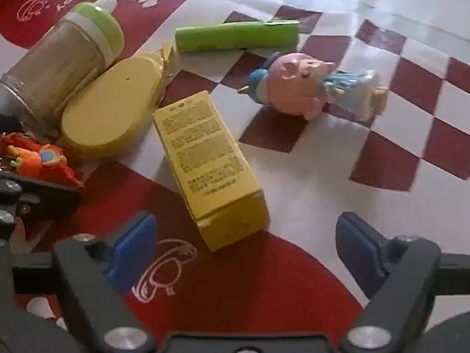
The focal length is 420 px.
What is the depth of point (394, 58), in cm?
24.7
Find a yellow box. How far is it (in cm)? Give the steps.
Location: (211, 164)
Endpoints: (176, 186), (242, 154)
Size in the image = √((242 - 176)² + (186 - 154)²) = 73 px
Actual size ≈ 3.1 cm
Depth = focal length · actual size / size in the image = 420 · 3.1 / 73 = 17.8 cm
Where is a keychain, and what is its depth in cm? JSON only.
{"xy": [34, 161], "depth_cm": 19.0}
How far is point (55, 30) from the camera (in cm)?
22.8
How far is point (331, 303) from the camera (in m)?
0.166
